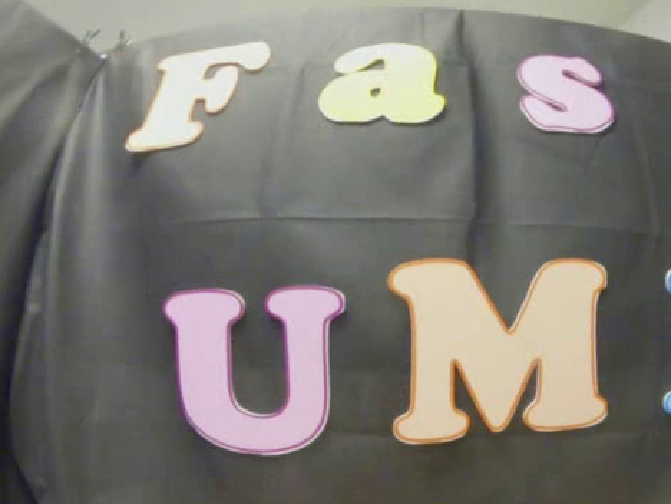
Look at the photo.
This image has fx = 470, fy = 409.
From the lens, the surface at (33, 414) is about 714 millimetres away.
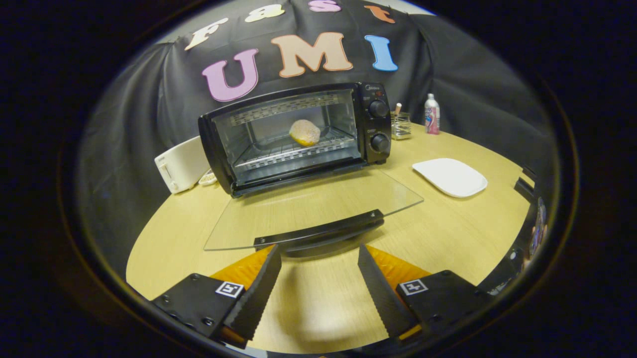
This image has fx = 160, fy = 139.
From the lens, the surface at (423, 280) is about 62 millimetres away.
